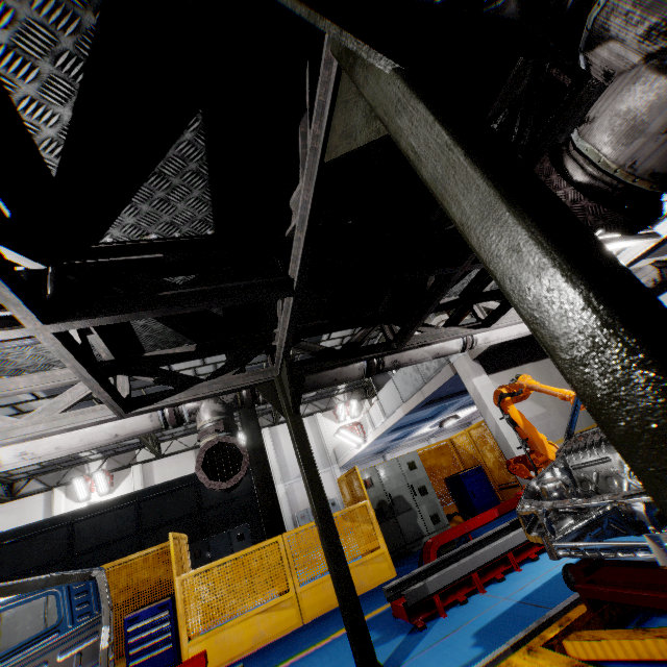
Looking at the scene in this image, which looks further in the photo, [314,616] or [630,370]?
[314,616]

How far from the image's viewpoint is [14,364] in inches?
151

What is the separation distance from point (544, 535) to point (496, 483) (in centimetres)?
722

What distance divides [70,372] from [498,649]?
17.2ft

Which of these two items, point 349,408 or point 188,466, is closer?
point 188,466

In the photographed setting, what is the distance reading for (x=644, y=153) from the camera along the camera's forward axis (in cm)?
131

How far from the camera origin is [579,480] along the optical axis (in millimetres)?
3508

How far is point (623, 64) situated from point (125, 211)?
10.5 ft

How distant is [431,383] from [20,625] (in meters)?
11.3

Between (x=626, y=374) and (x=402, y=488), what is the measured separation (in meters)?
9.39

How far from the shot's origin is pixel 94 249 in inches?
114

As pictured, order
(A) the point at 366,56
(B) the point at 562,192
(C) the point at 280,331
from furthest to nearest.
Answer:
(C) the point at 280,331, (B) the point at 562,192, (A) the point at 366,56

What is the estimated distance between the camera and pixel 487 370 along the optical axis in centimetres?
991

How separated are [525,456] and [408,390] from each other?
717cm

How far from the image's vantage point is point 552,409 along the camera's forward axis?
9695 mm

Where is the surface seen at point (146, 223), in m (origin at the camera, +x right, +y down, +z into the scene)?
(-1.63, -0.96, 2.91)

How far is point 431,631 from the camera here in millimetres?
3896

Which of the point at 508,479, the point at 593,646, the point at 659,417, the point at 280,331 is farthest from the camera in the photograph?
the point at 508,479

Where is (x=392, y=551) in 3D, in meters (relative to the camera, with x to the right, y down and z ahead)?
(1.45, 5.38, 8.22)

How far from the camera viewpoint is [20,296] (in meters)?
2.18

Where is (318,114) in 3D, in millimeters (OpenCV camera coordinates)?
(-90, -1301, 1979)

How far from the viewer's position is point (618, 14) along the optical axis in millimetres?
1265

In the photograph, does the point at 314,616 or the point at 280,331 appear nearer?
the point at 280,331
